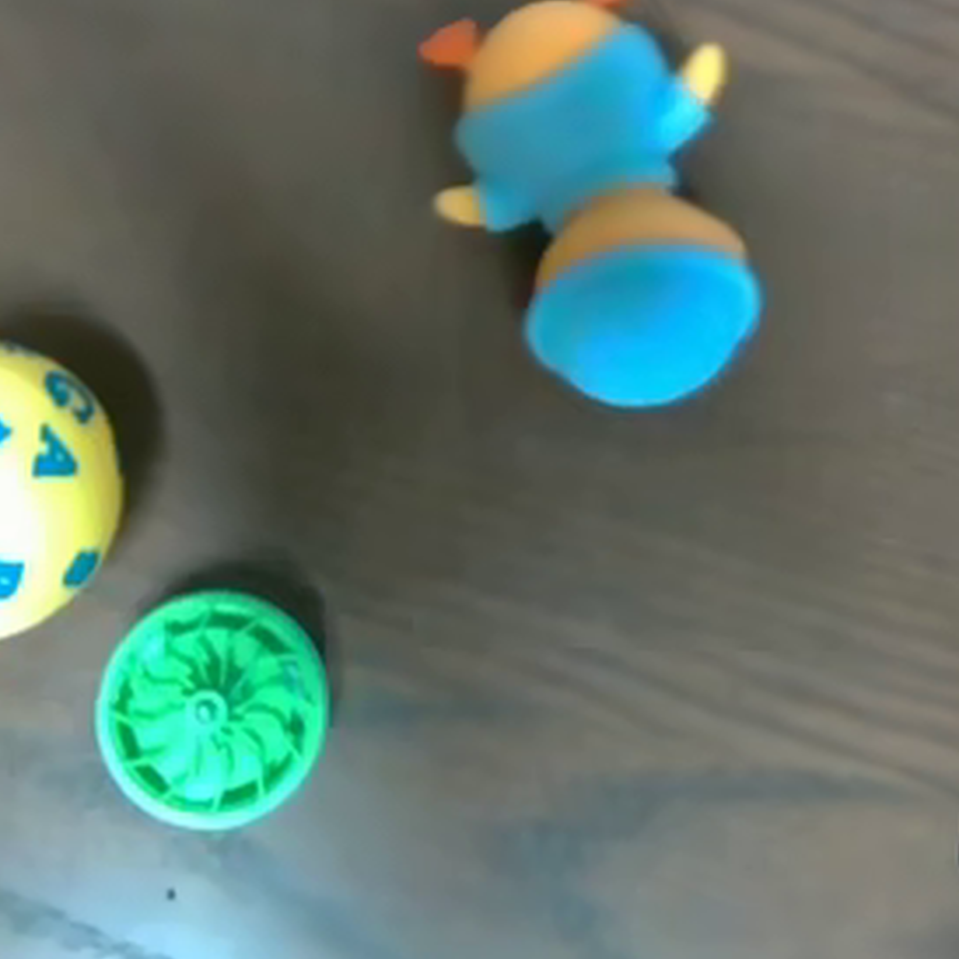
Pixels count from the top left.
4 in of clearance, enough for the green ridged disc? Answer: Yes
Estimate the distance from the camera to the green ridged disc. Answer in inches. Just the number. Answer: 9.8
